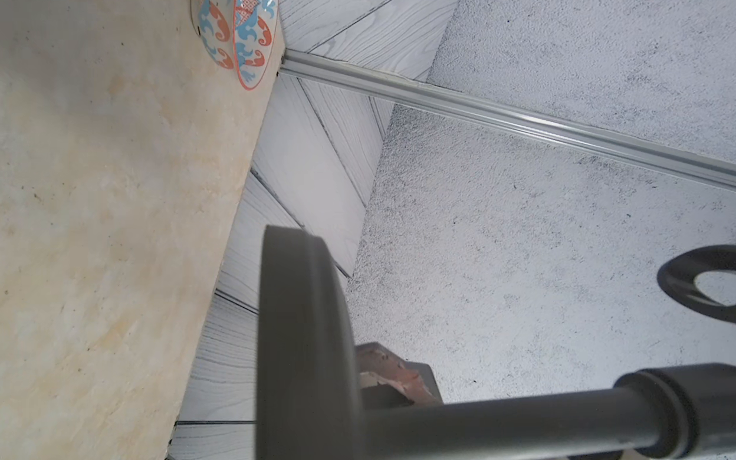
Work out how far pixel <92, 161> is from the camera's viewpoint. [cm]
26.3cm.
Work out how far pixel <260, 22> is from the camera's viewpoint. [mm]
422mm.
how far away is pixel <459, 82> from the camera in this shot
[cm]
74.6cm.
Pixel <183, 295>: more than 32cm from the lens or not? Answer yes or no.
Yes.
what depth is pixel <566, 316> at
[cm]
75.5cm.
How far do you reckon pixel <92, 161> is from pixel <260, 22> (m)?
0.238m.
